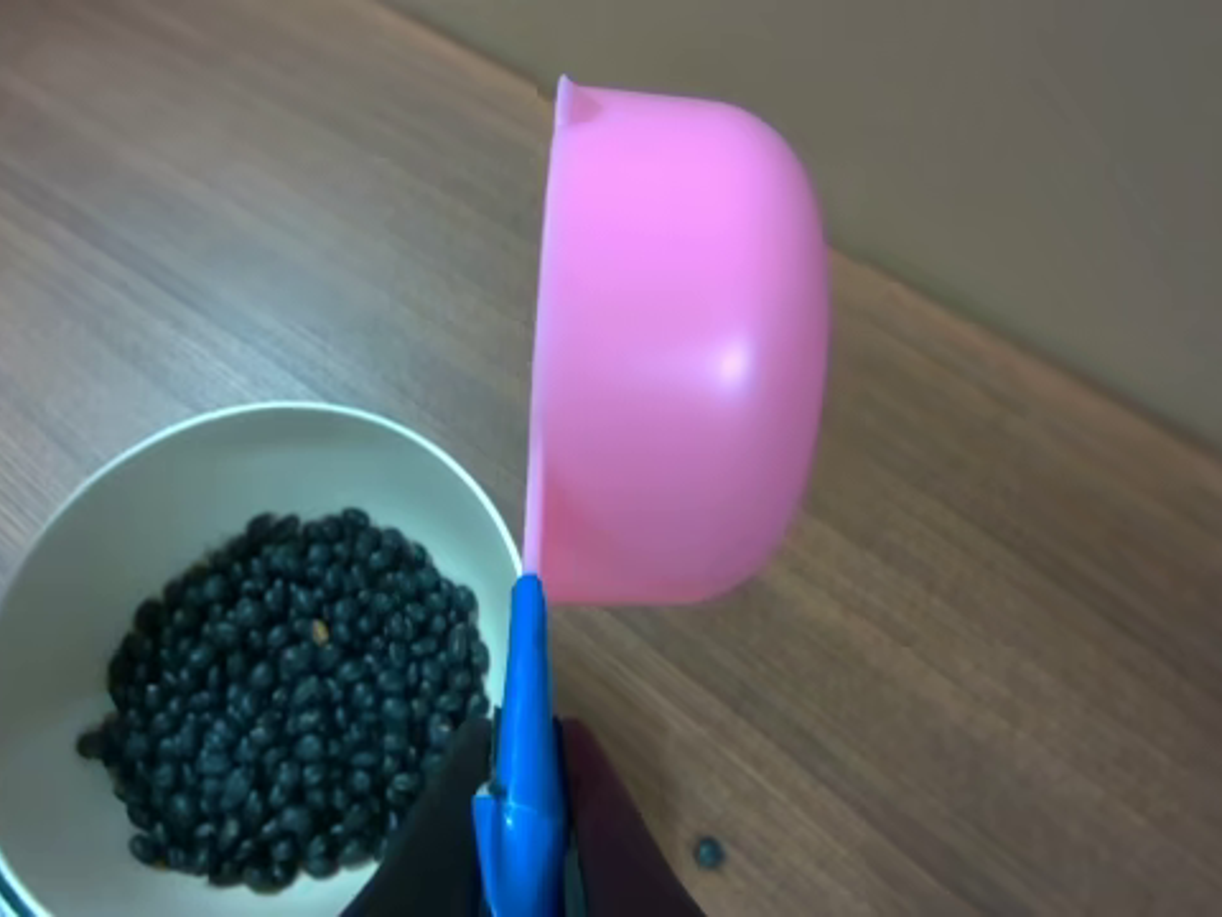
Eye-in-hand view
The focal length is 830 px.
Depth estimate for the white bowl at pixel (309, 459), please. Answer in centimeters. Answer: 29.7 centimeters.
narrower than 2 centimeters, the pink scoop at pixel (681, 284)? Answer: Nope.
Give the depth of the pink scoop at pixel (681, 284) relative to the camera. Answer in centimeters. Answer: 10.3 centimeters.
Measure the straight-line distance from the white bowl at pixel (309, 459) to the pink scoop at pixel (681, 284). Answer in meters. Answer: 0.219 meters.
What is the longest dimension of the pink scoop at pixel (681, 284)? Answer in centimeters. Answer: 7.2 centimeters.
